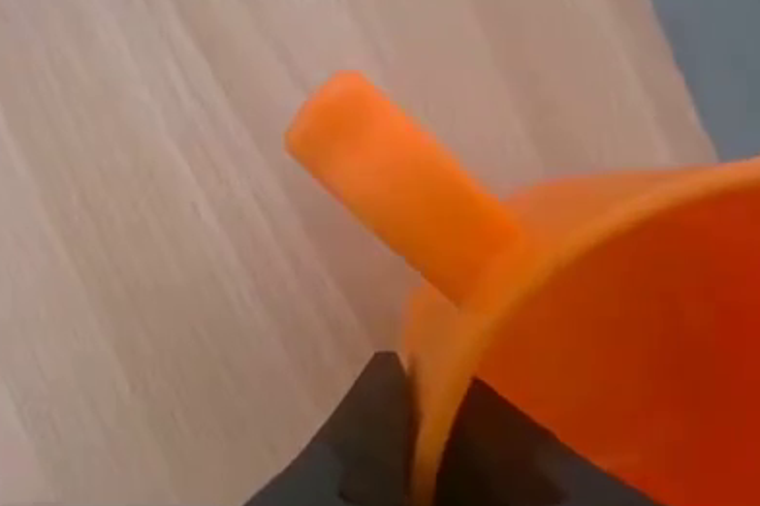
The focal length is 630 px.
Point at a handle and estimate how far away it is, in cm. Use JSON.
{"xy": [392, 175], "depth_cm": 8.5}
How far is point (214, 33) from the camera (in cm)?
14.9
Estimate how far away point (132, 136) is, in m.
0.148
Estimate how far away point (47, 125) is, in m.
0.147
